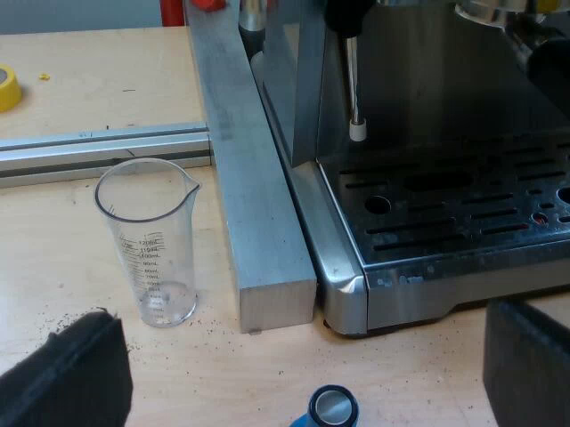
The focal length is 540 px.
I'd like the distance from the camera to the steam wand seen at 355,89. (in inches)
14.8
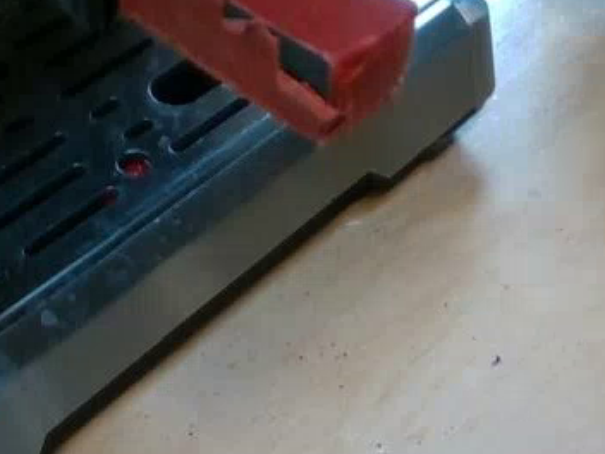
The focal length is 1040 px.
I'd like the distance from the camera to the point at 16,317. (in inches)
11.3
